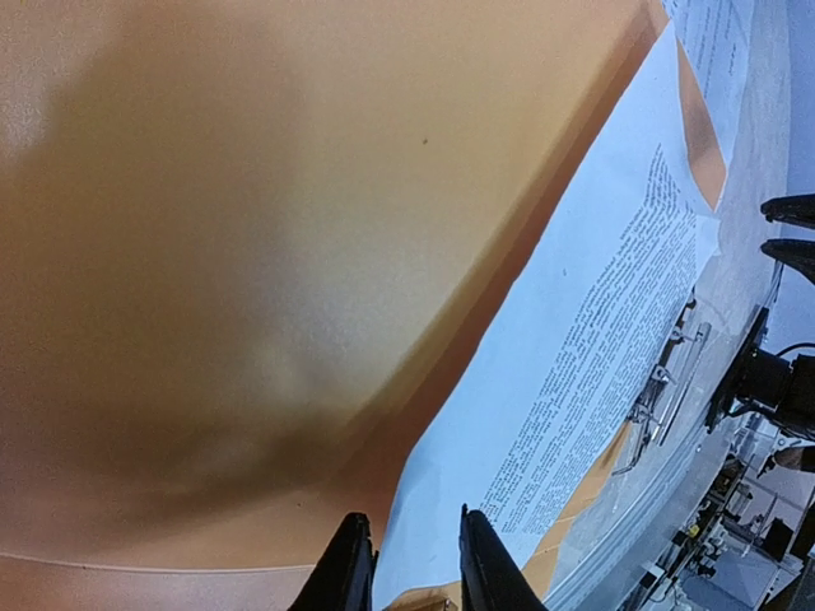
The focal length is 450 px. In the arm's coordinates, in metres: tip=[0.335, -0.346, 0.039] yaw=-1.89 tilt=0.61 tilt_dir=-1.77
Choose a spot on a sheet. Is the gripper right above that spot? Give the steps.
Sheet: at (573, 358)
Going straight down, the gripper lands at: (360, 472)
Offset right in the picture ≈ 0.088 m
Offset up in the picture ≈ 0.006 m
Picture right, in the arm's axes = (cos(yaw), sin(yaw)) = (cos(-1.89), sin(-1.89)) = (-0.314, -0.949)
Picture up, in the arm's axes = (-sin(yaw), cos(yaw)) = (0.949, -0.314)
Move = offset right × picture right + offset up × picture up = 0.088 × (-0.314, -0.949) + 0.006 × (0.949, -0.314) = (-0.022, -0.085) m
New position = tip + move = (0.335, -0.346) + (-0.022, -0.085) = (0.313, -0.431) m
Length of the move = √((-0.022)² + (-0.085)²) = 0.088 m
Lined up (within 0.02 m)? 0.088 ≥ 0.02, so no
